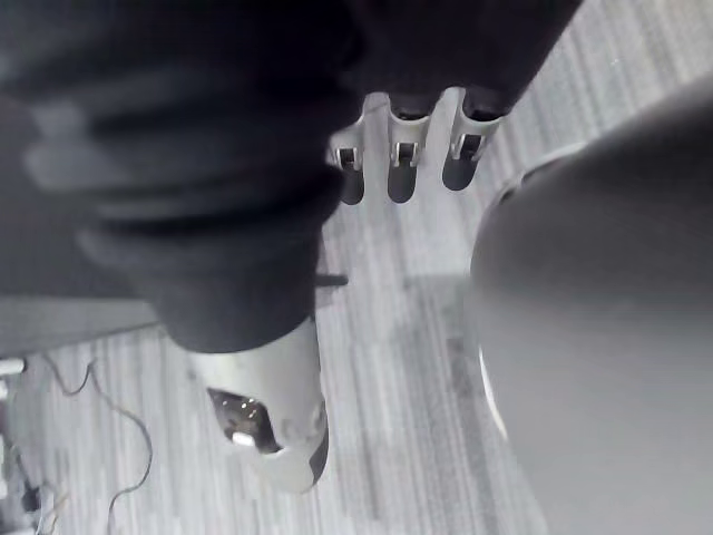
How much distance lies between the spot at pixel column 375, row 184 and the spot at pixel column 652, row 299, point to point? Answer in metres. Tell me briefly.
Around 0.661 m, point to point.
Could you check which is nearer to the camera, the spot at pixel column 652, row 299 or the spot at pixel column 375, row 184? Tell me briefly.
The spot at pixel column 652, row 299 is closer to the camera.
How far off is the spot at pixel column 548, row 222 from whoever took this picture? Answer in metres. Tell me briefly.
It's 0.115 m away.
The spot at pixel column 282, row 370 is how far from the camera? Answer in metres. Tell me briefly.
0.061 m, roughly.
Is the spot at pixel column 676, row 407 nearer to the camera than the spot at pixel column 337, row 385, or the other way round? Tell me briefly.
The spot at pixel column 676, row 407, I think.
